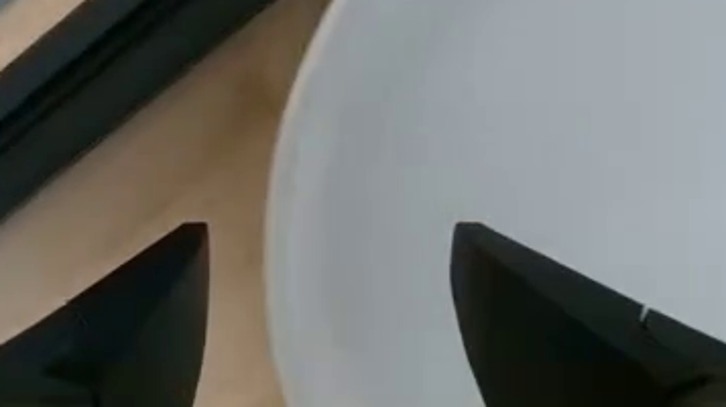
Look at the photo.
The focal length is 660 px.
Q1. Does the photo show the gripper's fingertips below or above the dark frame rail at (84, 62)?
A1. below

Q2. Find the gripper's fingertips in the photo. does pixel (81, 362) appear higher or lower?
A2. lower

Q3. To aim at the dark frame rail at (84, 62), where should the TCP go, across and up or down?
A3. 40mm to the left; 32mm up

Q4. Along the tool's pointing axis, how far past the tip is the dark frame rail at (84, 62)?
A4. 7mm

